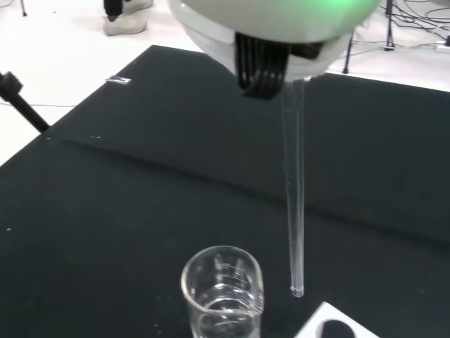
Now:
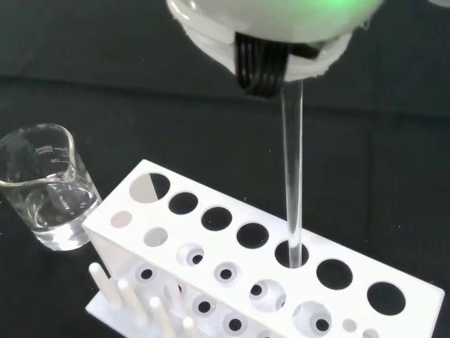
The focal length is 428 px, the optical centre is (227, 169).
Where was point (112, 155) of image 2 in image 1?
[263, 266]
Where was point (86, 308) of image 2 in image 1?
out of view
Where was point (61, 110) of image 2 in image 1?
[212, 209]
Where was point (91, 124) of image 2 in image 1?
[240, 228]
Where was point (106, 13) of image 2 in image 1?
[249, 112]
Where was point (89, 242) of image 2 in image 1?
out of view
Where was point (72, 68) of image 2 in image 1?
[221, 165]
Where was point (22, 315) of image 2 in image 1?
out of view
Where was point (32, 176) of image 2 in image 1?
[206, 288]
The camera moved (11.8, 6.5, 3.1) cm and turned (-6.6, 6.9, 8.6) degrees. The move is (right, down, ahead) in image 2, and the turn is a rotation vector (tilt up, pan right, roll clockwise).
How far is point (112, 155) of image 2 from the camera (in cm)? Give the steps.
In image 1: (263, 266)
Lens distortion: small
With the camera's turn undone = (263, 266) rotated by (6.6, -6.9, -8.6) degrees = (221, 213)
Parallax in x = 221 - 112 = 109 px
Pixels from centre = 221 - 227 = -6 px
Depth = (focal length × move right - pixels from centre × move ahead) / parallax = (428 × 11.8 - (-6) × 3.1) / 109 = (5050.4 - (-18.6)) / 109 = 5069 / 109 = 46.5 cm
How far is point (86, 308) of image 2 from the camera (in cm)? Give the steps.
In image 1: out of view, so can't triangulate
Depth by eye ≈ 35.3 cm
